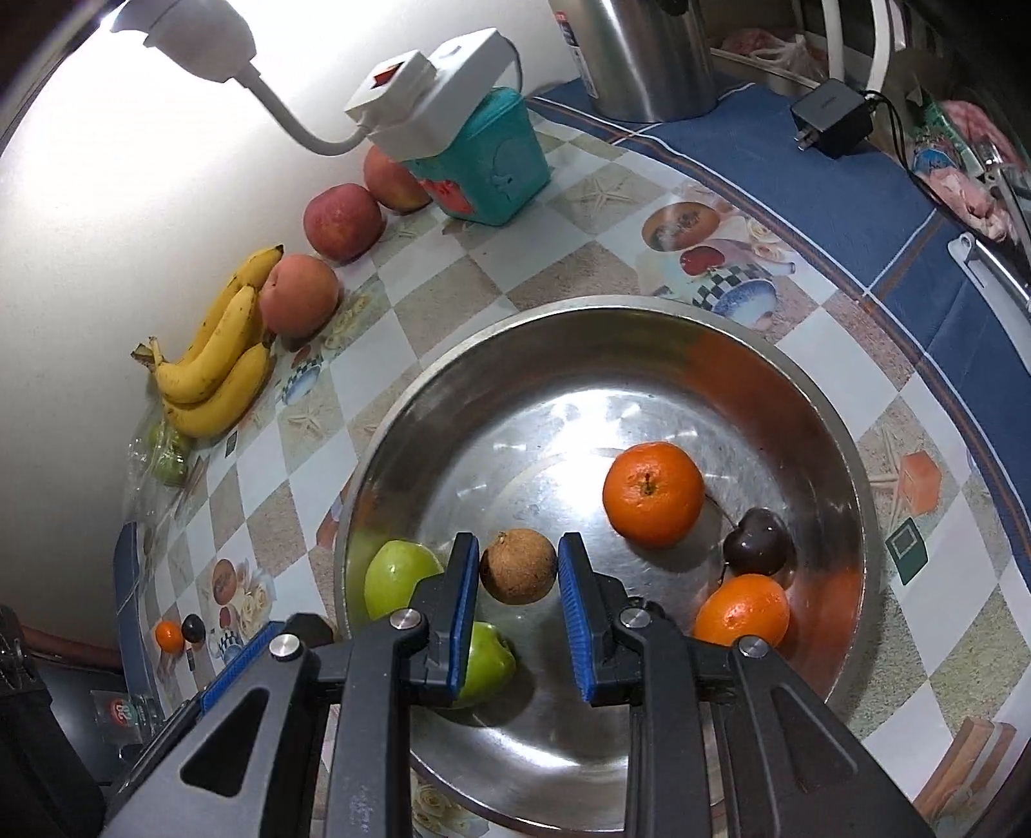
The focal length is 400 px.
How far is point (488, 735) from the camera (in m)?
0.15
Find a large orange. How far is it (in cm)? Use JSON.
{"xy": [653, 493], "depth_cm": 12.9}
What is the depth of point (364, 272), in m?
0.30
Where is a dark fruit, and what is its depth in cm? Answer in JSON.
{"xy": [758, 541], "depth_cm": 12.1}
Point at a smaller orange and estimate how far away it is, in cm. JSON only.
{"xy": [740, 610], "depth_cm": 10.6}
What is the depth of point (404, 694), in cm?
6.3
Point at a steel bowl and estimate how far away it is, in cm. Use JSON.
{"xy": [580, 306], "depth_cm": 16.4}
